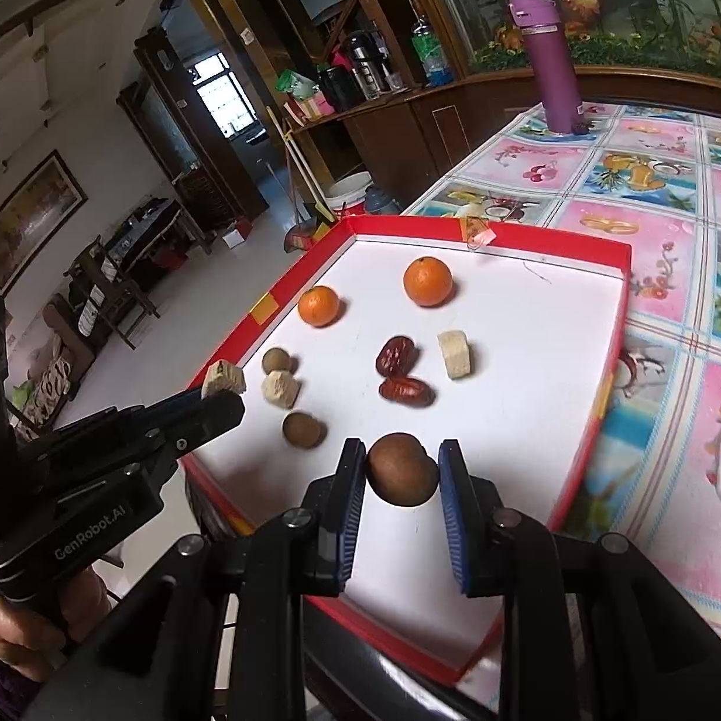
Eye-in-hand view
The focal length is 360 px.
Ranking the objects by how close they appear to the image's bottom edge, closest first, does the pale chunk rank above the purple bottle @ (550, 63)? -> yes
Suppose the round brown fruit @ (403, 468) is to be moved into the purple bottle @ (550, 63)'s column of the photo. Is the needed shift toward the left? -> no
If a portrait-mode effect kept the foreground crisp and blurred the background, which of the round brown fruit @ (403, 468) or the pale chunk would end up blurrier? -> the pale chunk
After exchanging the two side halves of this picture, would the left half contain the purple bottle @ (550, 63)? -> yes
